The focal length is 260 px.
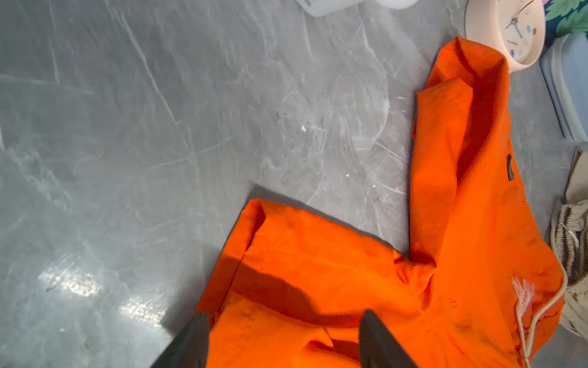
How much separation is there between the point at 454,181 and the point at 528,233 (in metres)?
0.229

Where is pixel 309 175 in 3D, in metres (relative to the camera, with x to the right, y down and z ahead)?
(0.015, -0.008, 0.258)

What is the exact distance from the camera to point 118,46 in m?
0.187

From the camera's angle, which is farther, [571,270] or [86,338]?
[571,270]

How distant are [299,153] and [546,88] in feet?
1.607

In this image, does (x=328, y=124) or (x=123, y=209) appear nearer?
(x=123, y=209)

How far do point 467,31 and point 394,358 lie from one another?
429 millimetres

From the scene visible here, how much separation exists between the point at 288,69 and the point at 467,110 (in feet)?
0.712

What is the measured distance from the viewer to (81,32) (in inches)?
7.00

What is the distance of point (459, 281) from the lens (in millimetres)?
344

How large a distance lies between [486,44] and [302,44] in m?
0.270

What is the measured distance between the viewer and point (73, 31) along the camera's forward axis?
176 millimetres

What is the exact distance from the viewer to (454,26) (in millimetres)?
345

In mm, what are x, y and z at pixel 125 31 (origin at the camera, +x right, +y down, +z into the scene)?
(-127, -108, 189)

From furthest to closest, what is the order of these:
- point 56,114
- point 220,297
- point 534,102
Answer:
point 534,102 > point 220,297 > point 56,114

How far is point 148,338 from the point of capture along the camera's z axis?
202 millimetres

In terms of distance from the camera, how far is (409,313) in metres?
0.306

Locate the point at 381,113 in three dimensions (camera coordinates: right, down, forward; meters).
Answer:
(0.099, -0.076, 0.295)

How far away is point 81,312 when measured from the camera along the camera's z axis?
7.23 inches

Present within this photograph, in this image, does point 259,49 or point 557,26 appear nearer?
point 259,49

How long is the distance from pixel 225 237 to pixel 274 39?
175 mm

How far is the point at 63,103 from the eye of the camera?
0.175m

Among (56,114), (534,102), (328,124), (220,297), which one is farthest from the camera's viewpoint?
(534,102)
